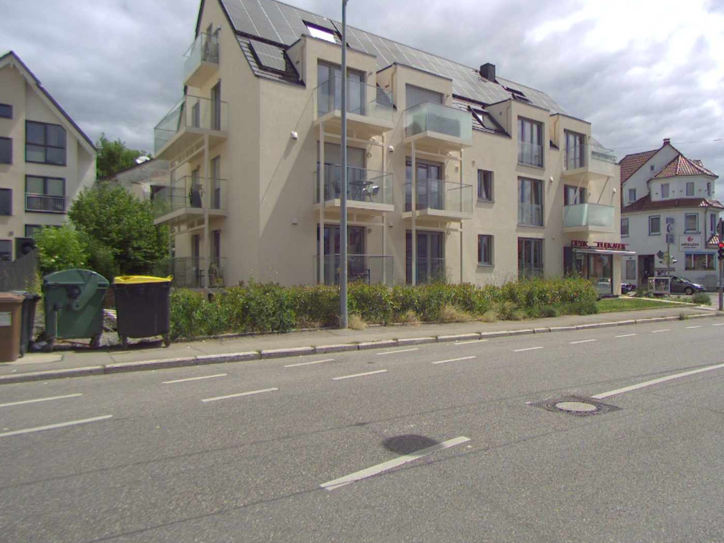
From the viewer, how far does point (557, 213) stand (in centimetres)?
2487

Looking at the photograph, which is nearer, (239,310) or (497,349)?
(497,349)

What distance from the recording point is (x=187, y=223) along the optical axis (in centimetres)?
2307

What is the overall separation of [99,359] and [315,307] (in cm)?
510

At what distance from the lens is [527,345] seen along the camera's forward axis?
34.0 feet

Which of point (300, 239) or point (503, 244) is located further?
point (503, 244)

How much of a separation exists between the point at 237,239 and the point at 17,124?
20.2 metres

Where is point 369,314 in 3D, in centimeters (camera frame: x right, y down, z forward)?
(23, 110, 1347)

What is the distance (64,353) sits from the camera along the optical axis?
9171 mm

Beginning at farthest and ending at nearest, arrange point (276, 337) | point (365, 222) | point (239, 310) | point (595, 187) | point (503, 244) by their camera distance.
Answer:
1. point (595, 187)
2. point (503, 244)
3. point (365, 222)
4. point (239, 310)
5. point (276, 337)

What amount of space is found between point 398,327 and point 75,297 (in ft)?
22.3

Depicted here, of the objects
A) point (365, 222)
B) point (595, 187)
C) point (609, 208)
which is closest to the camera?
point (365, 222)

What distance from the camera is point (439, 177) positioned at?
18536 mm

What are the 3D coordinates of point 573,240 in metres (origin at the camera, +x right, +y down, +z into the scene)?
(11.04, -1.54, 25.54)

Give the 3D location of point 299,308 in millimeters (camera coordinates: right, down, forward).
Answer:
(-1512, 875, 12508)

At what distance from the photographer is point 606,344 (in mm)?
10582

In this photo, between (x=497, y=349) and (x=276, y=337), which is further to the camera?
(x=276, y=337)

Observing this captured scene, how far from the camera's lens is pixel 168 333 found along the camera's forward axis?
10.9 m

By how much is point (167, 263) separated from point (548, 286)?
16151mm

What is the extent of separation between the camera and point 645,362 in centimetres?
805

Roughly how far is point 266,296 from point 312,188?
659 centimetres

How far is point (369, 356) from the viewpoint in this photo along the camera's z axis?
938 cm

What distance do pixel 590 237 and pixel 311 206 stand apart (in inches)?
658
